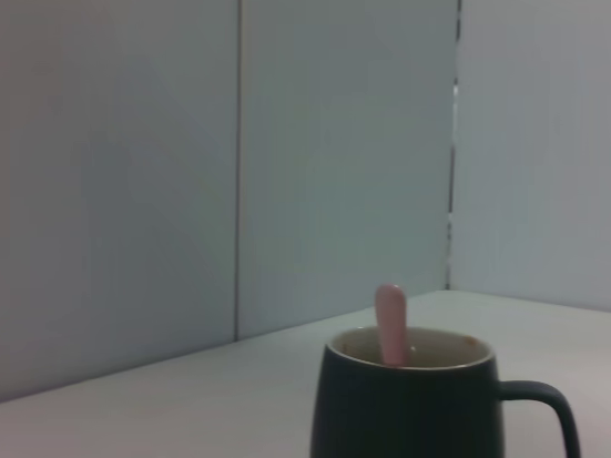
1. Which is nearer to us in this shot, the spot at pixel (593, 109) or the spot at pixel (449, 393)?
The spot at pixel (449, 393)
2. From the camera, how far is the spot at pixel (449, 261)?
Around 982 mm
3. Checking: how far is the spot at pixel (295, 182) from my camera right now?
Around 712 mm
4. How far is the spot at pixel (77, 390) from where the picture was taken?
Around 522 mm
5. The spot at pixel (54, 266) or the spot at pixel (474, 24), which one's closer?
The spot at pixel (54, 266)
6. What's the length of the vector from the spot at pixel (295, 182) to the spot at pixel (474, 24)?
Around 399 mm
